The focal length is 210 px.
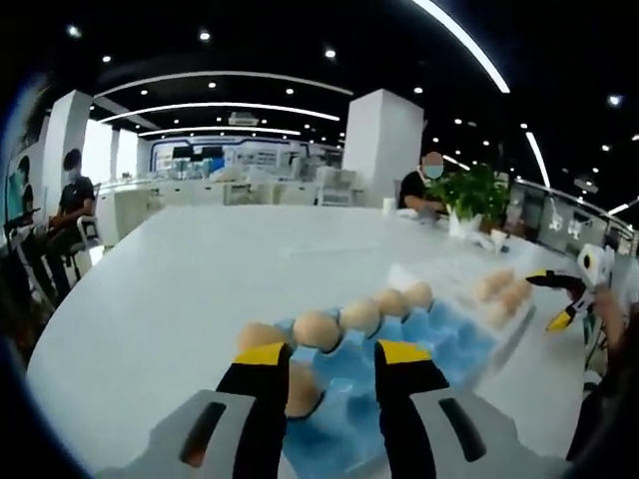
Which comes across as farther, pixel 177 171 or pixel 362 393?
pixel 177 171

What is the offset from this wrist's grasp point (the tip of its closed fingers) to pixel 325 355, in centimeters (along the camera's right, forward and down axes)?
(0.2, 3.1, 3.9)

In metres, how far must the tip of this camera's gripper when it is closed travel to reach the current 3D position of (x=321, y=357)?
0.05

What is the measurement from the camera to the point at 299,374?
0.397 ft

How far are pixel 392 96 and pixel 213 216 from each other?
3.60 m

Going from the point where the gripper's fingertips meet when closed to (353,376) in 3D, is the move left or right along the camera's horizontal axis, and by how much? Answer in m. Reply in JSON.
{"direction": "right", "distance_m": 0.024}

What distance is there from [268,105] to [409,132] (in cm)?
344.2

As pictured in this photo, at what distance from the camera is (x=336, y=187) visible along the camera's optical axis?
120.76 inches

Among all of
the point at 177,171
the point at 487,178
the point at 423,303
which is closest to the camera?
the point at 423,303

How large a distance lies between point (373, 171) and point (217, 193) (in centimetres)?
230.9

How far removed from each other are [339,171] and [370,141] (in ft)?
2.70

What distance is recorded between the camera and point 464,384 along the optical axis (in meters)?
0.15

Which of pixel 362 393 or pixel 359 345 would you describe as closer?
pixel 362 393

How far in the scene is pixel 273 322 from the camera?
9.26 inches

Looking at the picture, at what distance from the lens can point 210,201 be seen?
87.50 inches

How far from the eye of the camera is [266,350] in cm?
9.3

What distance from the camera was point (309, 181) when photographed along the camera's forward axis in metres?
3.21

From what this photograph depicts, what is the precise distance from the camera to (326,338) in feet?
0.54

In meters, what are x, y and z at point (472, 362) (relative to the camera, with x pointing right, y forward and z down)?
(0.142, 0.146, 0.115)

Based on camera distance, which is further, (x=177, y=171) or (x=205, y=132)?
(x=205, y=132)

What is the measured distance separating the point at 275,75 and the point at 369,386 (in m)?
4.32

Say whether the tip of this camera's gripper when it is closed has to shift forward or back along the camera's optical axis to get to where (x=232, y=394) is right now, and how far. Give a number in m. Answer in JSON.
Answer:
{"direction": "back", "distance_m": 0.071}

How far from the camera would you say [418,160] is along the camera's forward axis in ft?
11.28

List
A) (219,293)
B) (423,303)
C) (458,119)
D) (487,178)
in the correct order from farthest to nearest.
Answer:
(458,119) → (487,178) → (219,293) → (423,303)

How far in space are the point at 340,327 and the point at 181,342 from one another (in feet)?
0.56

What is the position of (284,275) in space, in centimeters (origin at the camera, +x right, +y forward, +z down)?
(-7.2, 34.8, 5.2)

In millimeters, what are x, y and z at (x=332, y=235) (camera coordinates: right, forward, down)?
(17, 605, -28)
